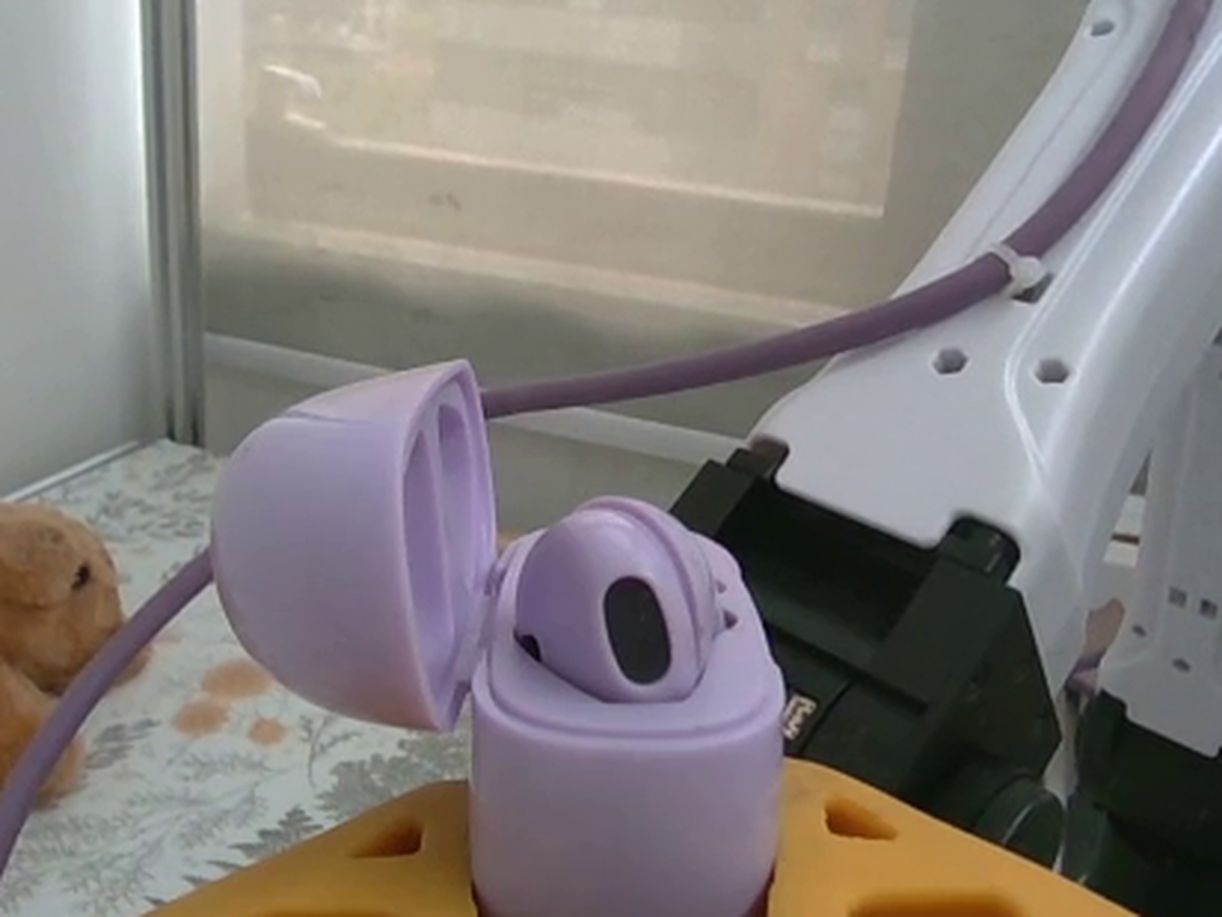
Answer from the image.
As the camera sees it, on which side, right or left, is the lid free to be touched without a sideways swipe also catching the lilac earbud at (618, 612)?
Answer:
Left
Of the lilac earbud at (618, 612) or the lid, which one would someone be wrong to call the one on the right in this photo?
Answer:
The lid
